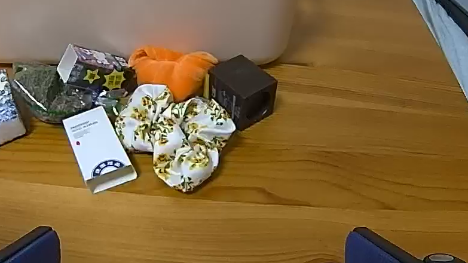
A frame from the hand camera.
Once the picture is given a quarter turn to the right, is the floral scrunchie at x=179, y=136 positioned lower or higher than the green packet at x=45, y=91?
lower

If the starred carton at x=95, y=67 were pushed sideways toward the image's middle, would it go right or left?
right

